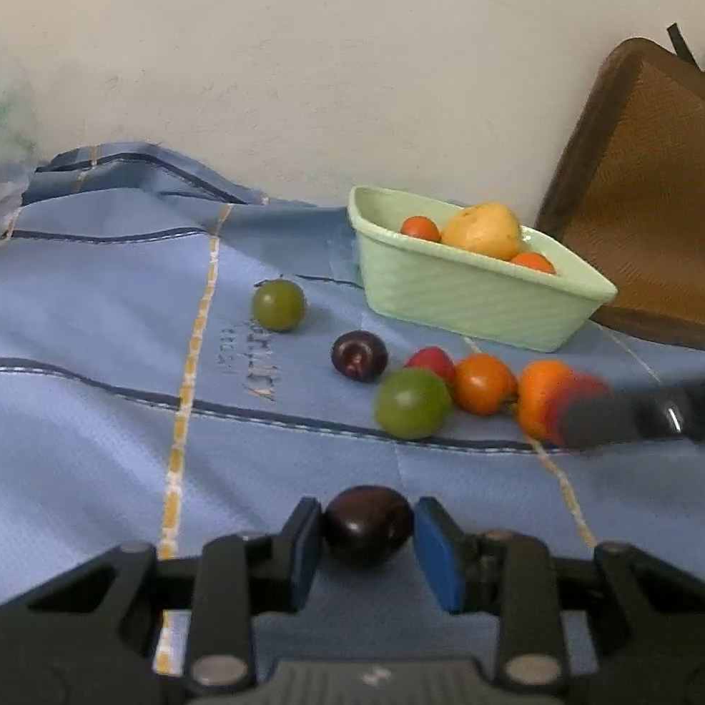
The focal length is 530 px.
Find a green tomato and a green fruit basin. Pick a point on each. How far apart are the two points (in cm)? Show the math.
Green tomato: at (412, 403), depth ≈ 21.3 cm
Green fruit basin: at (432, 284), depth ≈ 29.9 cm
Difference across the image ≈ 6.8 cm
Depth difference = 29.9 − 21.3 = 8.6 cm
Total distance = √(difference across the image² + depth difference²) = √(6.8² + 8.6²) = 11.0 cm
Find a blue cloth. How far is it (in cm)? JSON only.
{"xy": [6, 439], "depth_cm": 15.7}
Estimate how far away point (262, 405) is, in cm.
21.8
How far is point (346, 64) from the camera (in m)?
0.37
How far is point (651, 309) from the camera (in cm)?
48.5
